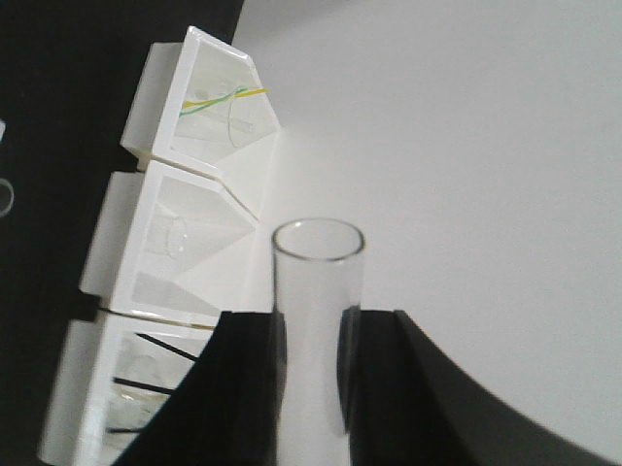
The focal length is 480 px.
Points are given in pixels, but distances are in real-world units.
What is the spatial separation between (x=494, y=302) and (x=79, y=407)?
1.608ft

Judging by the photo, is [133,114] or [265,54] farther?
[265,54]

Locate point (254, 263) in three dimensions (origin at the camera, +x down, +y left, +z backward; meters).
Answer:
(0.068, 0.085, -0.709)

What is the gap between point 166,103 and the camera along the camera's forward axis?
507mm

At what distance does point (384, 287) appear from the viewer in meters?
0.681

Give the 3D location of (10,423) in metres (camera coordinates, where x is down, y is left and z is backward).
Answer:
(0.187, 0.273, -0.437)

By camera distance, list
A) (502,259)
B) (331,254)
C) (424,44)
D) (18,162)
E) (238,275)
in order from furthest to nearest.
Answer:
(424,44)
(238,275)
(502,259)
(18,162)
(331,254)

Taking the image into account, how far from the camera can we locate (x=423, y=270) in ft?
2.252

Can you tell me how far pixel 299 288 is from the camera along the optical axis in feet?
0.336

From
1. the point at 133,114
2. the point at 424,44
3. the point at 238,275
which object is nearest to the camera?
the point at 133,114

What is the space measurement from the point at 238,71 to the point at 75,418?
415mm

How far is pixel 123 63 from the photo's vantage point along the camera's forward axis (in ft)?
1.869

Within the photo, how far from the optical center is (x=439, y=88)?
74.5cm

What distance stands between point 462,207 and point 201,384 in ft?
2.170

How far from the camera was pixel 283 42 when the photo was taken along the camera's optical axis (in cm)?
78.5

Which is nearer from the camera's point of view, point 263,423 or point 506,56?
point 263,423

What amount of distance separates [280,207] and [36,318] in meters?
0.365

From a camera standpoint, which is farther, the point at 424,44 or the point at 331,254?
the point at 424,44

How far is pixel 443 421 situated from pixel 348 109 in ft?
2.327

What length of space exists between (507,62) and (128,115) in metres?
0.502

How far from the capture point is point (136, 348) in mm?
573

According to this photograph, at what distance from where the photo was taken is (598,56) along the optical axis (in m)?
0.630

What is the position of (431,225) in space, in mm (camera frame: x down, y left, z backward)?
(12, -173, -699)
